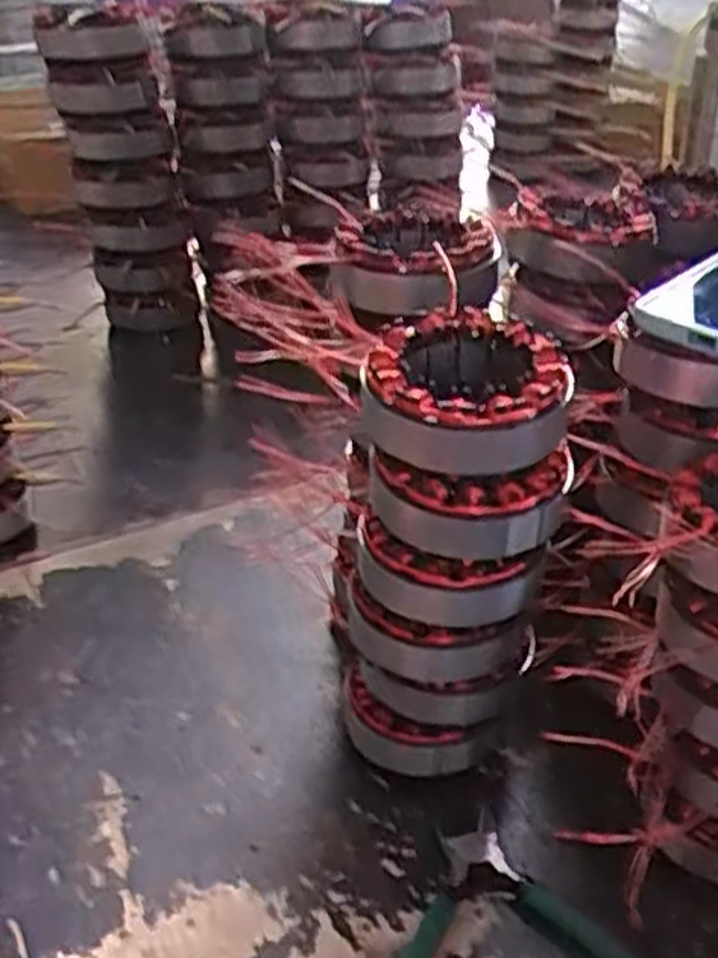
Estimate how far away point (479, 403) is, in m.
0.411
